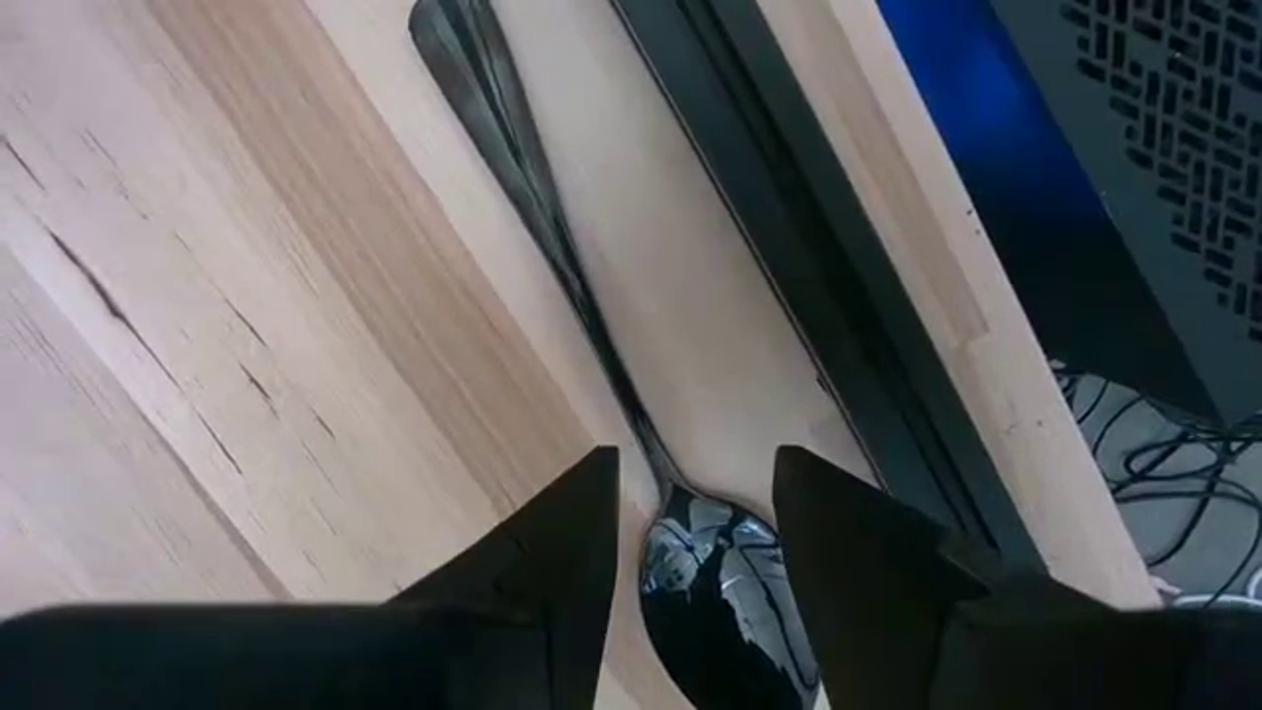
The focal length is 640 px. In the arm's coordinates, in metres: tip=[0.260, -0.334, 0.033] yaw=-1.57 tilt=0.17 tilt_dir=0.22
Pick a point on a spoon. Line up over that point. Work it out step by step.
Spoon: pixel (716, 598)
Spot straight below the gripper: (687, 408)
Gap right in the picture ≈ 0.008 m
Gap up in the picture ≈ -0.047 m
Picture right, in the arm's axes = (cos(yaw), sin(yaw)) = (cos(-1.57), sin(-1.57)) = (0.001, -1.000)
Picture up, in the arm's axes = (-sin(yaw), cos(yaw)) = (1.000, 0.001)
Move = gap right · picture right + gap up · picture up = 0.008 · (0.001, -1.000) + (-0.047) · (1.000, 0.001) = (-0.047, -0.008) m
Goal = tip + move = (0.260, -0.334) + (-0.047, -0.008) = (0.213, -0.342) m
Length of the move = √((-0.047)² + (-0.008)²) = 0.048 m
Lined up before moving (within 0.02 m)? 0.048 ≥ 0.02, so no
